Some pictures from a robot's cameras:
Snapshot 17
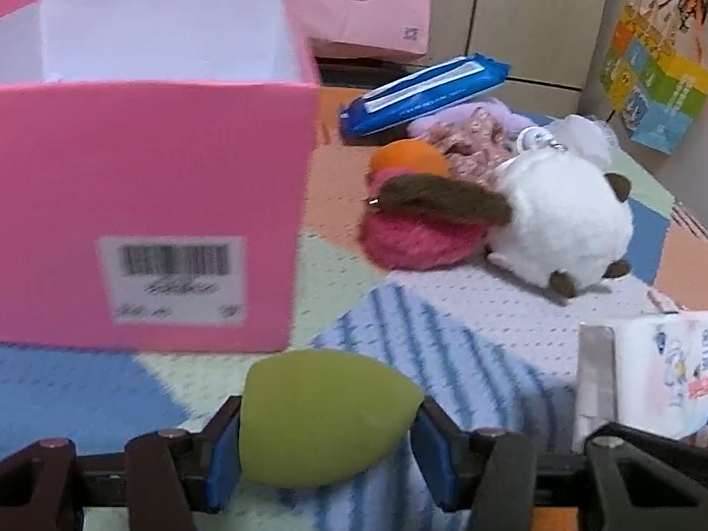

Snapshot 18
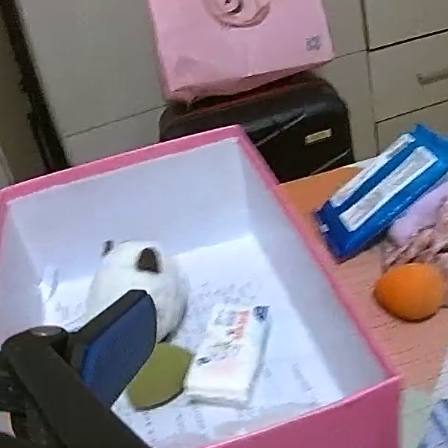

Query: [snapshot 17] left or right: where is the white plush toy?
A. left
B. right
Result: B. right
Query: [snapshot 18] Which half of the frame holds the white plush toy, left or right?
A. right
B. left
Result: B. left
